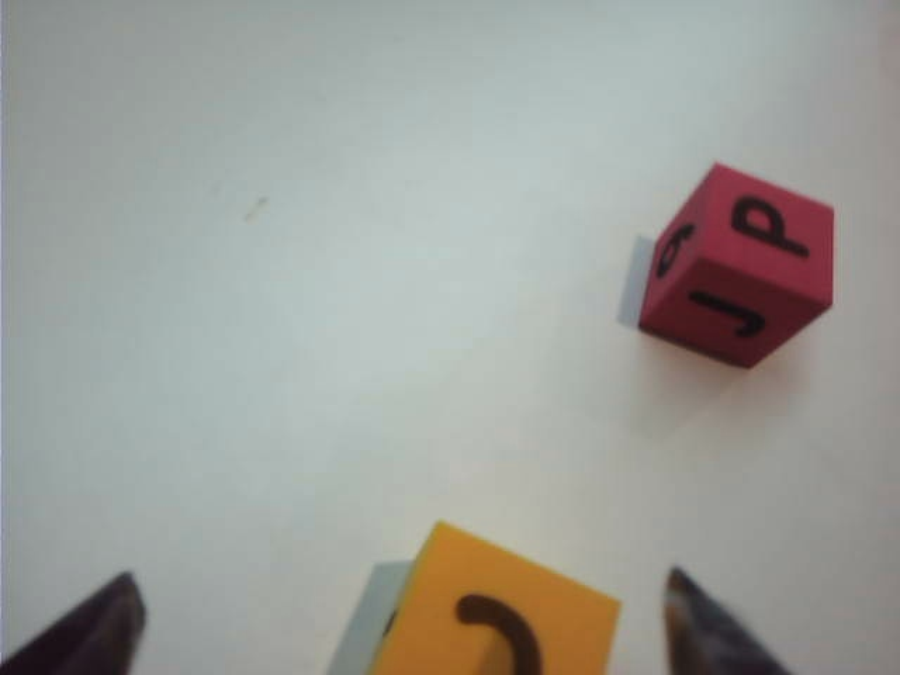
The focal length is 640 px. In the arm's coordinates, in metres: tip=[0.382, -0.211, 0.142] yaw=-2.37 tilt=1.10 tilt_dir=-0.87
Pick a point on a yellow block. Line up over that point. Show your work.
Yellow block: pixel (483, 611)
Spot straight below the gripper: (380, 652)
Error right in the image ≈ 0.023 m
Error up in the image ≈ 0.010 m
Image right, in the arm's axes = (cos(yaw), sin(yaw)) = (cos(-2.37), sin(-2.37)) = (-0.717, -0.697)
Image up, in the arm's axes = (-sin(yaw), cos(yaw)) = (0.697, -0.717)
Move = error right × image right + error up × image up = 0.023 × (-0.717, -0.697) + 0.010 × (0.697, -0.717) = (-0.010, -0.023) m
Target = tip + move = (0.382, -0.211) + (-0.010, -0.023) = (0.372, -0.234) m
Length of the move = √((-0.010)² + (-0.023)²) = 0.025 m
Lined up already (within 0.02 m)? 0.025 ≥ 0.02, so no
